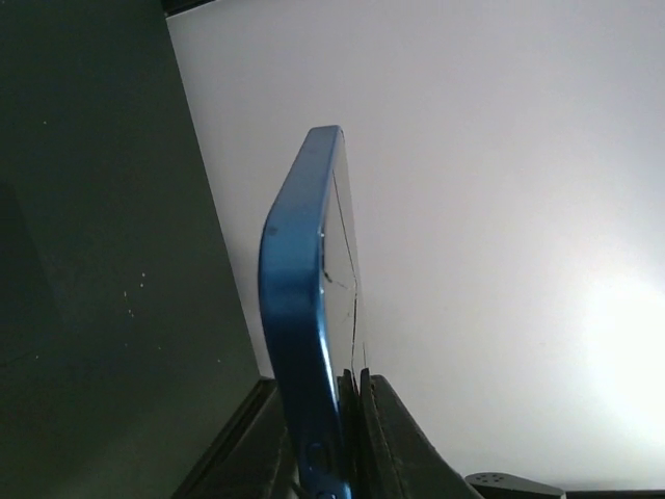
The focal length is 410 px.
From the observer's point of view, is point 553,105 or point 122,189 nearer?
point 122,189

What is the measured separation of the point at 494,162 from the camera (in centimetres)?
65.4

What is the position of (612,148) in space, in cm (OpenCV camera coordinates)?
(42.2, -15.8, 61.3)

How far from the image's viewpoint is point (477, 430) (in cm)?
76.6

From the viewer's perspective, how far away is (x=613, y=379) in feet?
2.26

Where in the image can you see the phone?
(343, 260)

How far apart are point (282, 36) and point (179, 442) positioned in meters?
0.63

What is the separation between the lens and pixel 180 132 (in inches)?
25.07

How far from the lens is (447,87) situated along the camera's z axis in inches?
25.33

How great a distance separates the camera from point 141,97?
1.832 ft

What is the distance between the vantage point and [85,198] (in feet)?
1.45

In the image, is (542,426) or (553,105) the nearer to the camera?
(553,105)

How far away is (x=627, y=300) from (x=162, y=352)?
2.331ft

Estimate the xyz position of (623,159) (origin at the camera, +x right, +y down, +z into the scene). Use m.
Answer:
(0.440, -0.141, 0.614)

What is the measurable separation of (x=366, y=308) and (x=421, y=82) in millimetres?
396

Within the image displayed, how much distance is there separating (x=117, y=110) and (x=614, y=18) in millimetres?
692

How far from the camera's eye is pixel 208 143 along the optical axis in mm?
749
